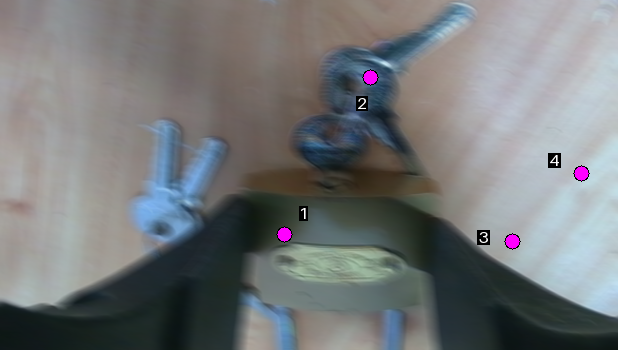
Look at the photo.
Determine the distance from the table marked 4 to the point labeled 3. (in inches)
1.2 inches
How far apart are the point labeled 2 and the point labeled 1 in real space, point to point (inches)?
2.0 inches
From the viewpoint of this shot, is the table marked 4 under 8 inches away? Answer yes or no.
yes
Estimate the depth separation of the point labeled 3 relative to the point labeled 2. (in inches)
0.9 inches
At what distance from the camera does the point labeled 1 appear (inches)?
5.4 inches
